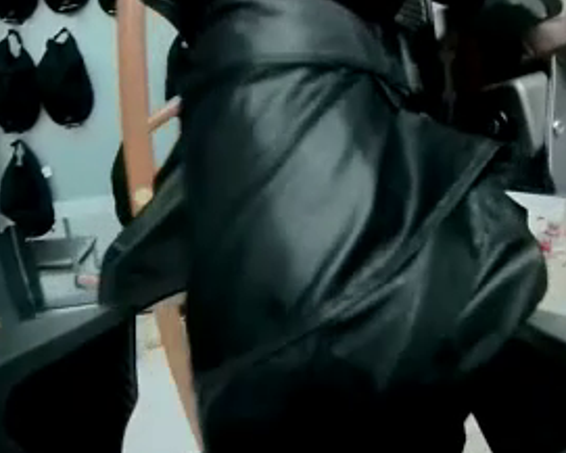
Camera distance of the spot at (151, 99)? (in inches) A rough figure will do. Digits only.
33
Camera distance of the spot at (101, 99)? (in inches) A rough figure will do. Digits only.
31
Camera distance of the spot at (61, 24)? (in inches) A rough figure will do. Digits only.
26
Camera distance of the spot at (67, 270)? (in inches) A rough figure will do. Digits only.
49
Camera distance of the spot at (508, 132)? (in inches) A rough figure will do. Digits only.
4
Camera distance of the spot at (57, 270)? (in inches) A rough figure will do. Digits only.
48
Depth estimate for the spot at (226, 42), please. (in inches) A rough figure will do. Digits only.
3
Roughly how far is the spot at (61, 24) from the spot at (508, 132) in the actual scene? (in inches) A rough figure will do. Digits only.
41
